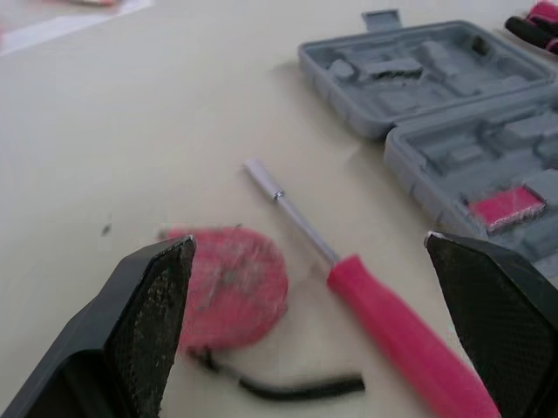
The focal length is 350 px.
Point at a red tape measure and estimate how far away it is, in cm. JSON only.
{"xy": [228, 286], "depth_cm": 15.7}
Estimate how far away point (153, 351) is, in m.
0.070
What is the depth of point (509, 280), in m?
0.067
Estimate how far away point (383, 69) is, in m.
0.293
